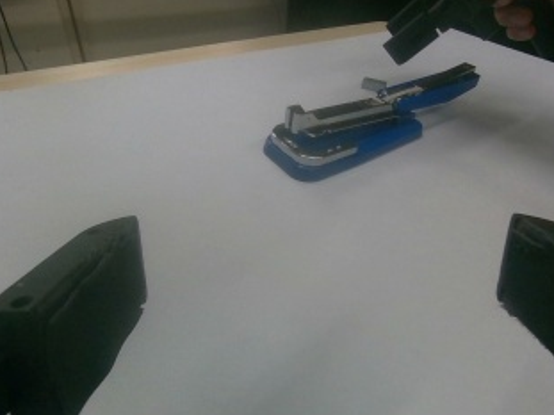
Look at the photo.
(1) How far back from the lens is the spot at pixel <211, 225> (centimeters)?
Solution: 23 cm
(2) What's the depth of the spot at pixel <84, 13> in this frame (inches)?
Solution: 51 in
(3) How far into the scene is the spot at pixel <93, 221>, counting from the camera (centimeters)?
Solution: 23 cm
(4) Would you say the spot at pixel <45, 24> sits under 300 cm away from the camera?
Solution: Yes
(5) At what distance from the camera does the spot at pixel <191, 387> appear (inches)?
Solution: 6 in
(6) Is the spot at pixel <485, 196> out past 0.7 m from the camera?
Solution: No
